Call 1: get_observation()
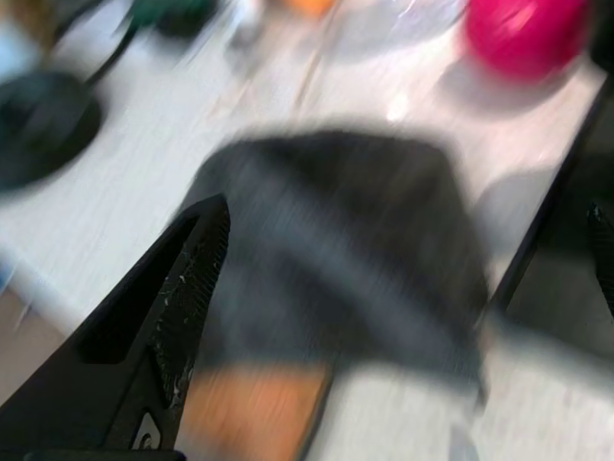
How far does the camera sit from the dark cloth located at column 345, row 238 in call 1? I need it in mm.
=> 218 mm
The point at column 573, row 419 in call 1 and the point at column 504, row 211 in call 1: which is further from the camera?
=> the point at column 504, row 211 in call 1
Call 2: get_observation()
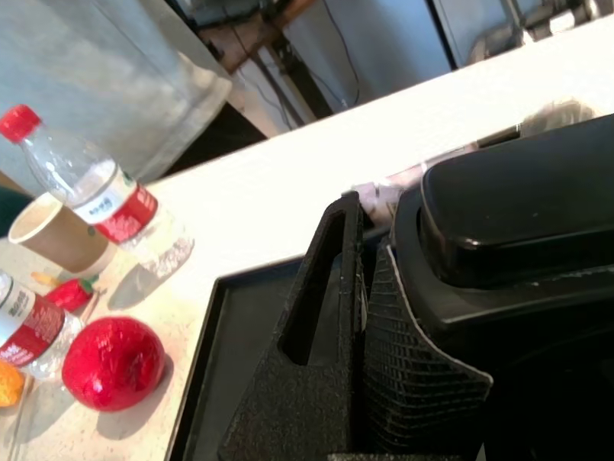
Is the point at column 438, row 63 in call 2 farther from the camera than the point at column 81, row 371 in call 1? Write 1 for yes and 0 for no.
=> 1
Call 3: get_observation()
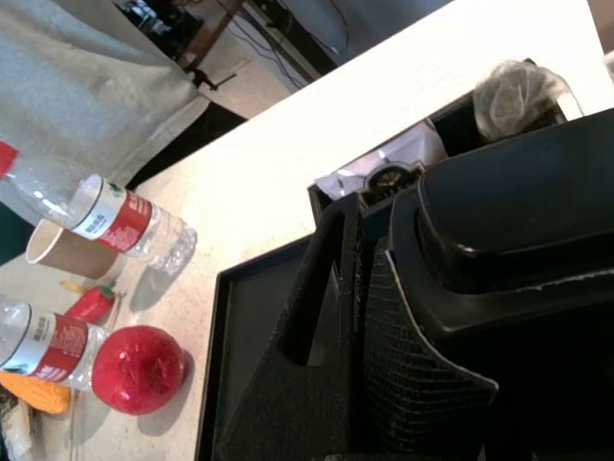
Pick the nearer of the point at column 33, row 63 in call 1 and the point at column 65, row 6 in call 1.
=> the point at column 33, row 63 in call 1
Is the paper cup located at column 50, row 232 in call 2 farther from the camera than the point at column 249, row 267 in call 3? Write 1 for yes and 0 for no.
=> 1
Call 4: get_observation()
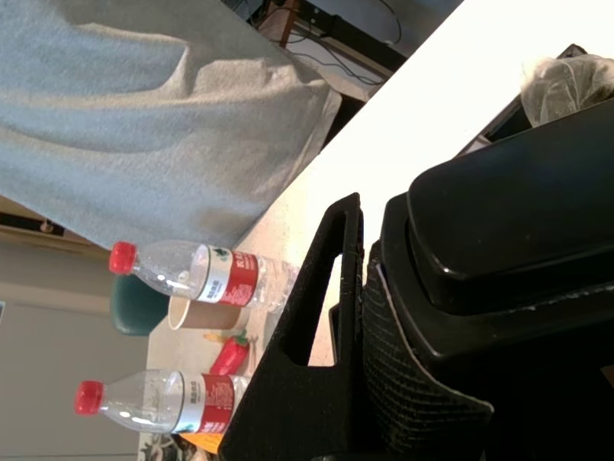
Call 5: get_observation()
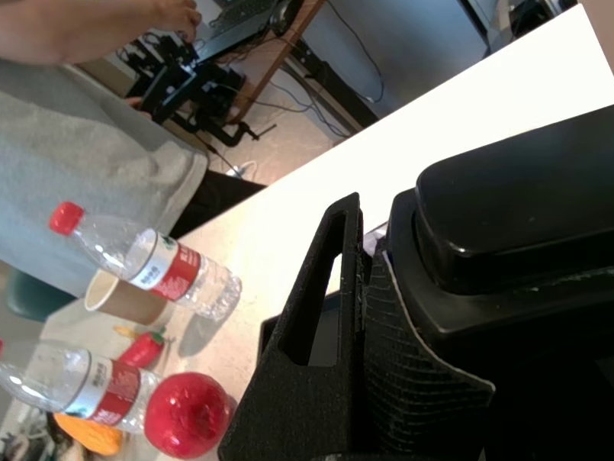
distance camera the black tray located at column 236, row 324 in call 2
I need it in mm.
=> 452 mm
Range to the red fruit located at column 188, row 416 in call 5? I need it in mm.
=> 466 mm
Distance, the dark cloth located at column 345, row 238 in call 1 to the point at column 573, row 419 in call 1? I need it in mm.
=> 123 mm
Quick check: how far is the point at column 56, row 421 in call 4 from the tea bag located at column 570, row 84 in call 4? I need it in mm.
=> 2026 mm
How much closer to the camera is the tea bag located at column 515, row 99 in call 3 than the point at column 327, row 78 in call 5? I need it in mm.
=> 1224 mm
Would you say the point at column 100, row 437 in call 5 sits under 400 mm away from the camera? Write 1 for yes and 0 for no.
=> 0
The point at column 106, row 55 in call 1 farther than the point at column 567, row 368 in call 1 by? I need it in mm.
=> 258 mm
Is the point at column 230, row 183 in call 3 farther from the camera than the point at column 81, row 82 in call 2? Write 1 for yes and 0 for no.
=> 0
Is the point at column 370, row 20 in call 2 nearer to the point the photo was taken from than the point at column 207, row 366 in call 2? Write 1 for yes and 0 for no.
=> 0
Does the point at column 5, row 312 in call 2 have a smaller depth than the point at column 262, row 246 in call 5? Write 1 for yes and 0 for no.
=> 1
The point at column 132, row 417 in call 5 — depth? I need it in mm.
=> 537 mm
